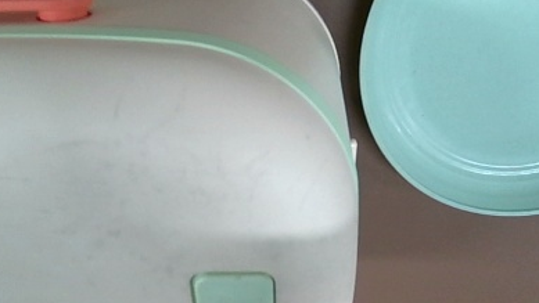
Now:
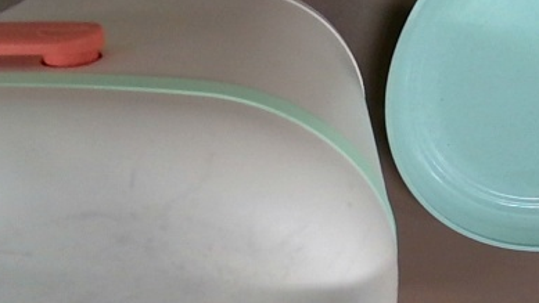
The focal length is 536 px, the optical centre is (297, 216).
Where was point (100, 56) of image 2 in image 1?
[89, 14]
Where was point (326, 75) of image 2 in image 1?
[295, 35]
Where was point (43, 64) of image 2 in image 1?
[38, 19]
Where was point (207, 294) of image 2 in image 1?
[183, 215]
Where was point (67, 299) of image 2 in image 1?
[60, 223]
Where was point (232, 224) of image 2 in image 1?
[203, 151]
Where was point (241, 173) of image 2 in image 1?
[211, 106]
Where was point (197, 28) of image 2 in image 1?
out of view
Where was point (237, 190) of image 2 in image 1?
[207, 120]
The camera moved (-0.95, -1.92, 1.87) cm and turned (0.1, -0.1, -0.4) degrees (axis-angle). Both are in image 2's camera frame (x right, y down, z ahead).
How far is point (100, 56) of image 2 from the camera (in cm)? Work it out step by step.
Same point in image 1: (89, 14)
Lens distortion: small
Corrected for the turn = (89, 14) rotated by (-0.1, 0.1, 0.4) degrees = (92, 14)
Disparity in y = 14 − 56 = -42 px
Pixels from centre = 14 − 216 = -202 px
Depth = (focal length × move down − pixels from centre × move ahead) / disparity = (536 × (-1.92) − (-202) × 1.87) / (-42) = (-1029.12 − (-377.74)) / (-42) = -651.38 / (-42) = 15.5 cm
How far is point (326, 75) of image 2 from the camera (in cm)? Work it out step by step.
Same point in image 1: (295, 35)
Lens distortion: small
Corrected for the turn = (295, 35) rotated by (-0.1, 0.1, 0.4) degrees = (297, 36)
Disparity in y = 36 − 75 = -39 px
Pixels from centre = 36 − 216 = -180 px
Depth = (focal length × move down − pixels from centre × move ahead) / disparity = (536 × (-1.92) − (-180) × 1.87) / (-39) = (-1029.12 − (-336.6)) / (-39) = -692.52 / (-39) = 17.8 cm
